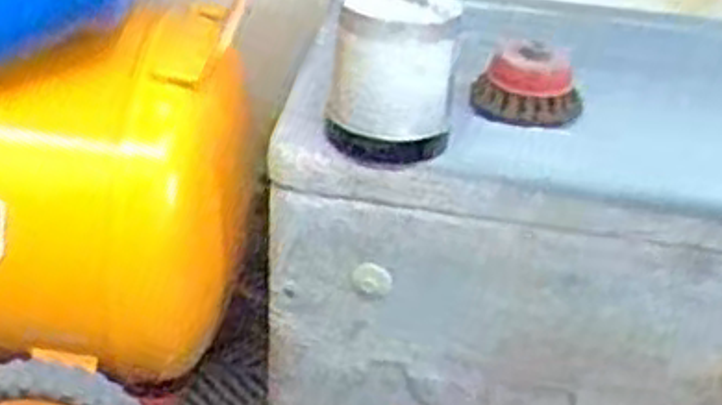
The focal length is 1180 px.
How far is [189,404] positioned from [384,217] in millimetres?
314

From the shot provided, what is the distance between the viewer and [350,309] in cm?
83.4

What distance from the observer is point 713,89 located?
0.93 meters

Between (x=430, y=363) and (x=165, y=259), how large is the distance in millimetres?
210

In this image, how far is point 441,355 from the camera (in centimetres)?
85.1

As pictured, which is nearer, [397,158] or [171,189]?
[397,158]

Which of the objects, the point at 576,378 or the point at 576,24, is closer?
the point at 576,378

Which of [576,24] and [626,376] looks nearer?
[626,376]

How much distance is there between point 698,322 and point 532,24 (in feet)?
0.94

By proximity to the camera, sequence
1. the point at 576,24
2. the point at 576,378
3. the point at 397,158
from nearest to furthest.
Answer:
1. the point at 397,158
2. the point at 576,378
3. the point at 576,24

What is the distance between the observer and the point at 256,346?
1.02m

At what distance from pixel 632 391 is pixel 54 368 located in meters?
0.41

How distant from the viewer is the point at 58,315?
0.88 meters

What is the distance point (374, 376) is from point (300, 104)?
0.705 ft

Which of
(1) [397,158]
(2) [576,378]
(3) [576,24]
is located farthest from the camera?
(3) [576,24]

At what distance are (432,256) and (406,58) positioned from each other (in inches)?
5.67

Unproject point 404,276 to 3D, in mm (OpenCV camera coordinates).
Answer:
(30, 51, 812)

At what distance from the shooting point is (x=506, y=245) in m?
0.79

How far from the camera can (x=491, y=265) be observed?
802 millimetres

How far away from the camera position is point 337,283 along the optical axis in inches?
32.40

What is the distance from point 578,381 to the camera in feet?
2.79

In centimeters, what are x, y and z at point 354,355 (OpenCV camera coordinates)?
(-0.5, 11.3, 86.3)

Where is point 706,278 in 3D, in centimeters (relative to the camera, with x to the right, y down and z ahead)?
(22.4, 5.0, 78.4)
